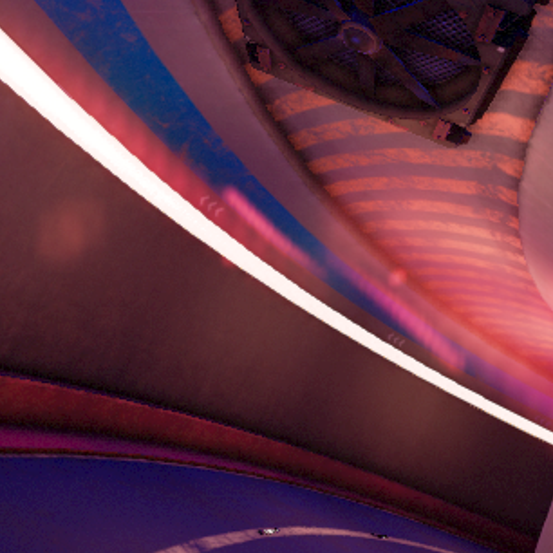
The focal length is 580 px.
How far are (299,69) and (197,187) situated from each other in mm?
7765

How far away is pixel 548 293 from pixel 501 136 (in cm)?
827

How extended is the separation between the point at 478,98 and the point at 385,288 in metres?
19.0

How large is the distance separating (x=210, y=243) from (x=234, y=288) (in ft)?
8.09

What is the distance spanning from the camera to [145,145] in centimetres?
1779

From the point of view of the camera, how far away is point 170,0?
13086 mm

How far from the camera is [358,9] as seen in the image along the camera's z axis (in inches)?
433

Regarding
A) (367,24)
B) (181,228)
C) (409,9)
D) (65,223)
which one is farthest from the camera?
(181,228)

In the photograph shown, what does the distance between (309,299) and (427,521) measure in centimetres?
1589

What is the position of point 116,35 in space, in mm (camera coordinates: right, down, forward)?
(-3768, -5813, 14200)

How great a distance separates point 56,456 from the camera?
53.3 feet

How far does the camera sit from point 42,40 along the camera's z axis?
1333 cm

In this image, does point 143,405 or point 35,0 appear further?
point 143,405

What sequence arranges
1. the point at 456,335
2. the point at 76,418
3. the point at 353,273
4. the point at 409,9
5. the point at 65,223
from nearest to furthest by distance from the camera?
the point at 409,9
the point at 65,223
the point at 76,418
the point at 353,273
the point at 456,335

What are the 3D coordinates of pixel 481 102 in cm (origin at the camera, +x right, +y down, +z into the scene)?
(418, -354, 1131)

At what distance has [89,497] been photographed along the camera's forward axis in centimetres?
1414

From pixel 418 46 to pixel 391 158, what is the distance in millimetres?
7311

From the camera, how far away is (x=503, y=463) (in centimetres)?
3860

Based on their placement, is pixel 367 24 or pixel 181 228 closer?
pixel 367 24

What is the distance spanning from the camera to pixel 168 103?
16922mm

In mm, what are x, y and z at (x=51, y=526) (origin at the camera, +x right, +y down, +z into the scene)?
(-4269, 4812, 11678)

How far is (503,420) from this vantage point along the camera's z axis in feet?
127

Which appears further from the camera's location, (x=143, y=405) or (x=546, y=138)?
(x=143, y=405)
